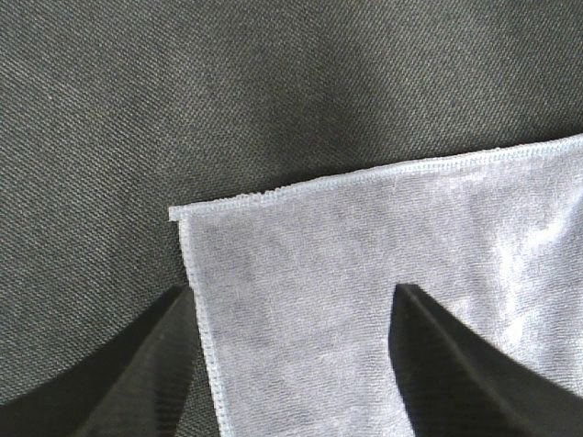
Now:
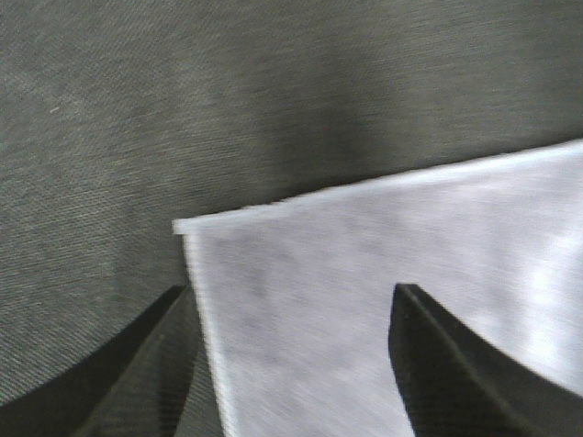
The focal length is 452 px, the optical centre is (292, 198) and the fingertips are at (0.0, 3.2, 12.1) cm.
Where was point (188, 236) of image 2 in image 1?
[182, 223]
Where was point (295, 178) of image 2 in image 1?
[287, 167]
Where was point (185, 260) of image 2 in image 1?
[178, 246]
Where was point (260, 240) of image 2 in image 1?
[250, 227]
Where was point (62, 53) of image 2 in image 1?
[62, 40]
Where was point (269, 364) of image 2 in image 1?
[256, 344]
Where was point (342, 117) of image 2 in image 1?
[334, 109]
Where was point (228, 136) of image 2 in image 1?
[221, 125]
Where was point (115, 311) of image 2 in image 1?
[108, 294]
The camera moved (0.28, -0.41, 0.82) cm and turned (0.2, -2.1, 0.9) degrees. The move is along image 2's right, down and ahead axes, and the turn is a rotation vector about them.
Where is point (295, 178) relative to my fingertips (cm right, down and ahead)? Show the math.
Same point in image 1: (287, 167)
Lens distortion: small
Corrected for the turn = (287, 167) rotated by (-0.2, 2.1, -0.9) degrees = (303, 169)
Shift in y = 169 - 178 = -9 px, too small to triangulate
Depth ≈ 19.0 cm
Right of the camera = (x - centre x) × depth / focal length = (295 - 292) × 19.0 / 452 = 0.1 cm
Down from the camera = (y - centre y) × depth / focal length = (178 - 198) × 19.0 / 452 = -0.8 cm
From the fingertips = (right, down, depth) - fingertips = (0.1, -0.8, 19.0) - (0.0, 3.2, 12.1) = (0.1, -4.0, 6.9) cm
Between the fingers? no
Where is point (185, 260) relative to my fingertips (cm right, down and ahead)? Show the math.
Same point in image 1: (178, 246)
Lens distortion: small
Corrected for the turn = (178, 246) rotated by (-0.2, 2.1, -0.9) degrees = (196, 249)
Shift in x = 196 - 185 = 11 px
Pixels from centre = 196 - 292 = -96 px
Depth = (focal length × move right - pixels from centre × move ahead) / shift = (452 × 0.28 - (-96) × 0.82) / 11 = (126.56 - (-78.72)) / 11 = 205.28 / 11 = 18.7 cm
Right of the camera = (x - centre x) × depth / focal length = (185 - 292) × 18.7 / 452 = -4.4 cm
Down from the camera = (y - centre y) × depth / focal length = (260 - 198) × 18.7 / 452 = 2.6 cm
From the fingertips = (right, down, depth) - fingertips = (-4.4, 2.6, 18.7) - (0.0, 3.2, 12.1) = (-4.4, -0.6, 6.6) cm
Between the fingers? no
